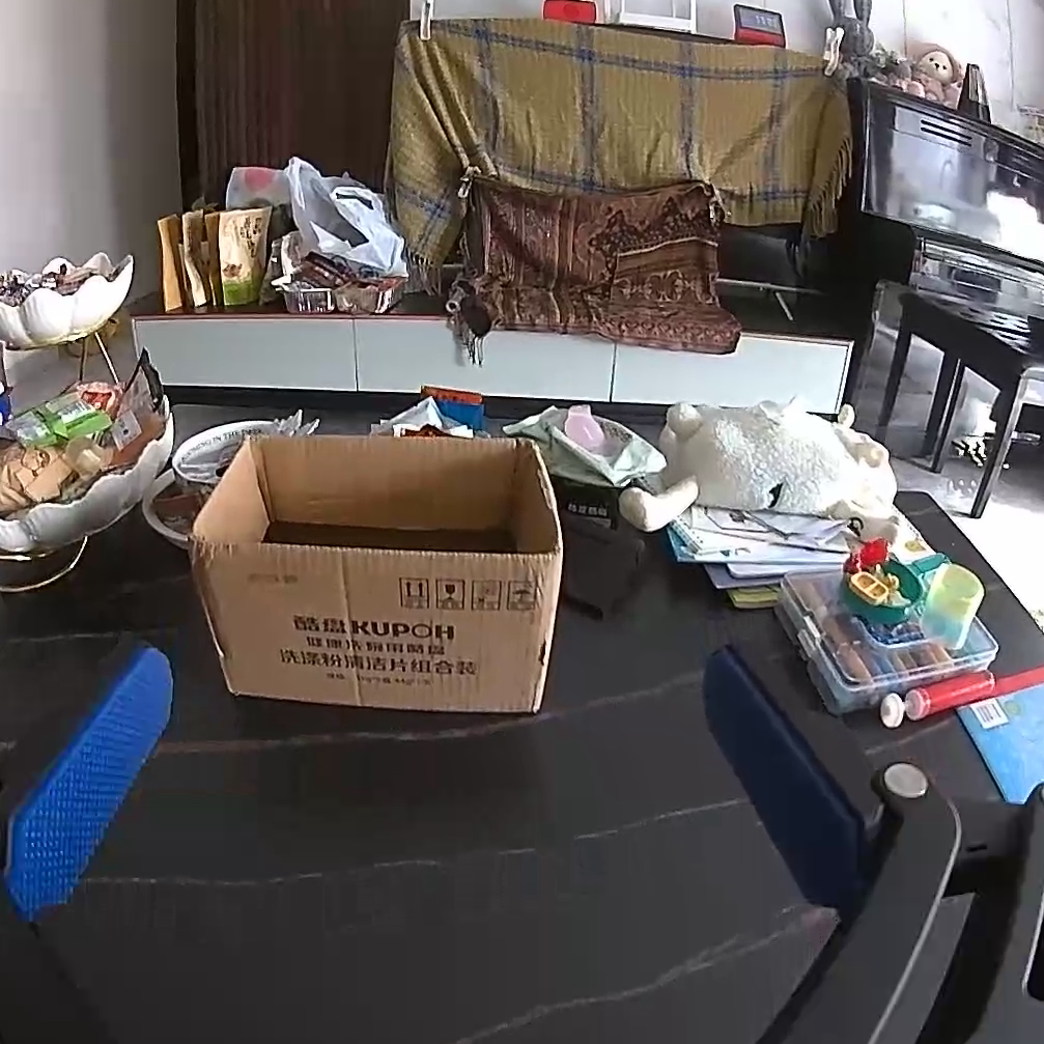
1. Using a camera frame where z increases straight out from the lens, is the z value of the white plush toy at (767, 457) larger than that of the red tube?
Yes
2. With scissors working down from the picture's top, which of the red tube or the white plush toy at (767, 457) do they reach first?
The white plush toy
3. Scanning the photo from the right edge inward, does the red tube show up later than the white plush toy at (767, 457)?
No
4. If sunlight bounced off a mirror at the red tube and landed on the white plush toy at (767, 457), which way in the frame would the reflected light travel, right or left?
Left
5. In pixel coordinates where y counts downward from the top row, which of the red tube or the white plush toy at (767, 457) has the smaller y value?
The white plush toy
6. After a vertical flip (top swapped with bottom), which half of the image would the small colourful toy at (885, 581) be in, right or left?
Right
